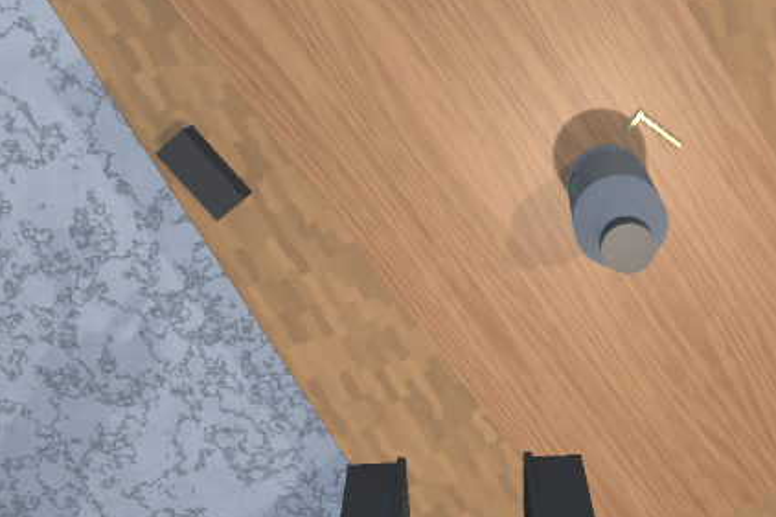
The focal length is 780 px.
The bottle sits 44.9 centimetres from the camera.
The approach depth from the fingertips to the hex key is about 38.6 centimetres.
Right now, point (x=604, y=157) is 38.2 centimetres from the gripper tips.
Point (x=449, y=11) sits 41.5 centimetres from the gripper's fingertips.
In the left-right direction, the hex key is displaced from the claw by 14.0 centimetres right.
The lateral move that lines the hand up with the bottle is 9.4 centimetres right.
